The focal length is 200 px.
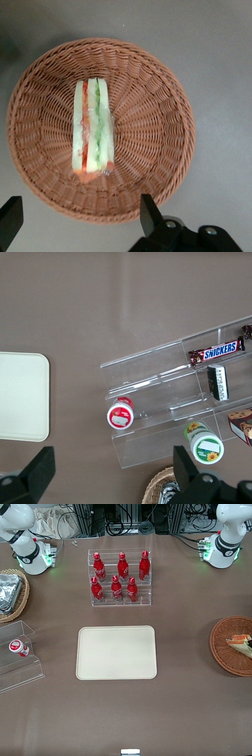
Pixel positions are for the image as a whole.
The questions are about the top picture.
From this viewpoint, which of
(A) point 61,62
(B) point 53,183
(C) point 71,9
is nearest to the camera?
(A) point 61,62

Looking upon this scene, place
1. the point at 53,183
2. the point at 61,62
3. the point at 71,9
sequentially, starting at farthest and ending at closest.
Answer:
the point at 53,183
the point at 71,9
the point at 61,62

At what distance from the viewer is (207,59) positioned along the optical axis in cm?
33.0

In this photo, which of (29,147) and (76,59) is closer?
(76,59)

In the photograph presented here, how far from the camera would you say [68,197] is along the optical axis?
351 millimetres

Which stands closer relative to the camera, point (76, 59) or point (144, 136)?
point (76, 59)

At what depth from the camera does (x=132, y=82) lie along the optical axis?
328mm

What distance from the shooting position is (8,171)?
38.7 cm

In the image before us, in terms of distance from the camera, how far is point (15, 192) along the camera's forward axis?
0.396 metres

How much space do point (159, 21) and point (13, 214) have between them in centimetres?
32.1

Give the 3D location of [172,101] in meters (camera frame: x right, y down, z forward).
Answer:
(0.066, -0.035, 0.298)

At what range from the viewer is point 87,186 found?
36.6 cm

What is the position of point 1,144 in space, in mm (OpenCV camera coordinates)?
(-242, 36, 376)

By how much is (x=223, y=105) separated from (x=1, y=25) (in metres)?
0.396

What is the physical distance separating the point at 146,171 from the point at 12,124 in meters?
0.234

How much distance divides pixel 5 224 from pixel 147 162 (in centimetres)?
26.4

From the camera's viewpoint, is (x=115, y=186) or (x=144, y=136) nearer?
(x=144, y=136)

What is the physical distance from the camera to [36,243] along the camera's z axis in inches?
16.44

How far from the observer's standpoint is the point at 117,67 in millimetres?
319

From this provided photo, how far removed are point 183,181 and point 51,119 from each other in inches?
10.17

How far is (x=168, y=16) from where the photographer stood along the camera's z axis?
1.051 ft

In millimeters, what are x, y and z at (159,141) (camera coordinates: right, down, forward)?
(55, 25, 346)

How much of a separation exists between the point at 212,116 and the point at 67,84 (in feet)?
0.808
